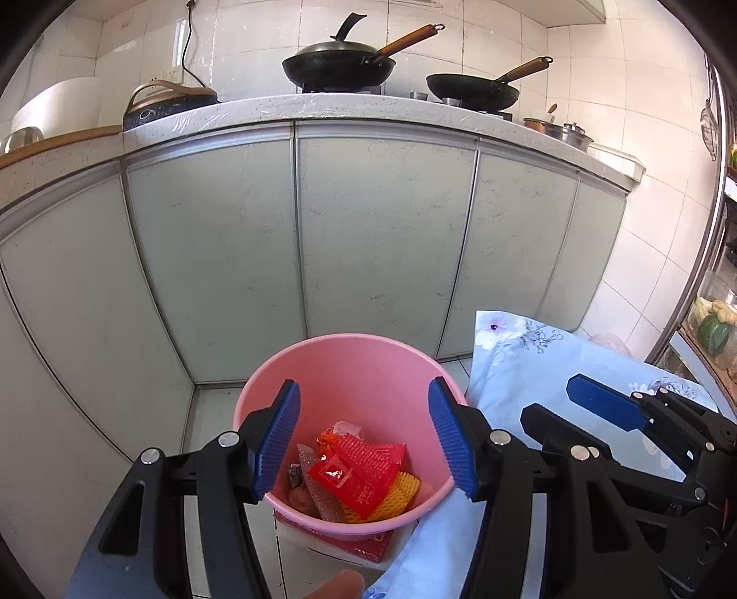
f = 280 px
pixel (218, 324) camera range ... 63.9 cm.
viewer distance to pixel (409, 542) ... 17.6 cm.
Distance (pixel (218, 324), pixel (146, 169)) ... 41.1 cm.
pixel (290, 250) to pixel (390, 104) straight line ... 36.3 cm.
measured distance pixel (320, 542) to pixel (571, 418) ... 38.5 cm.
